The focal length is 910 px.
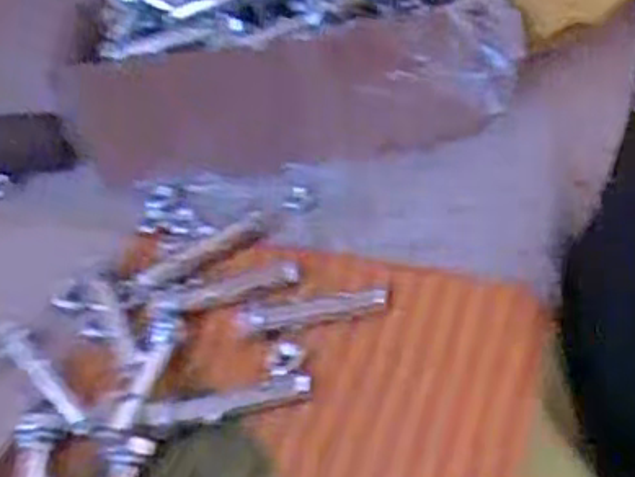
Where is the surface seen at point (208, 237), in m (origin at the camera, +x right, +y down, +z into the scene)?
(-0.044, -0.001, 0.405)

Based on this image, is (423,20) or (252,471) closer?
(252,471)

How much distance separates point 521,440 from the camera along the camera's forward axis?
1.113 ft

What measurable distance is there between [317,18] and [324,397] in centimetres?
14.9

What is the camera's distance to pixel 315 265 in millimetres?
388

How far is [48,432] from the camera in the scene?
353 mm

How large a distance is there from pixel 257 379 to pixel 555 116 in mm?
187

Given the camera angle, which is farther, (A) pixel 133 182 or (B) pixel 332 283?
(A) pixel 133 182

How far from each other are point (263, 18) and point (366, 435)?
0.178 m

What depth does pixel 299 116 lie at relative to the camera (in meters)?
0.407

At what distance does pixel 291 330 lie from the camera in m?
0.365

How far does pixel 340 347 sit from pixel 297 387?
0.079 ft

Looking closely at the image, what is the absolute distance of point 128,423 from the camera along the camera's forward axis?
347mm

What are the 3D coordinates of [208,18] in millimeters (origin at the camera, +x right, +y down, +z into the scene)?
(-44, -92, 399)

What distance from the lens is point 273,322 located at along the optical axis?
1.207 feet

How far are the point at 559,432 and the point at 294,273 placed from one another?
0.407ft

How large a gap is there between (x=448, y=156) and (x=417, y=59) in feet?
0.169

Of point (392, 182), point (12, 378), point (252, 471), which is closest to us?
point (252, 471)

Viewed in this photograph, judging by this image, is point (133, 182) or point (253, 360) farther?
point (133, 182)

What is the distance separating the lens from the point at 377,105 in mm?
397

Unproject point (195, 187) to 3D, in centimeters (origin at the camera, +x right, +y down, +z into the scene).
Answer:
(-5.2, -2.3, 42.9)

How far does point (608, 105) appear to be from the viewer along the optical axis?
0.452 meters

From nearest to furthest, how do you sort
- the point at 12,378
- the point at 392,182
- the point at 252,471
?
the point at 252,471 → the point at 12,378 → the point at 392,182
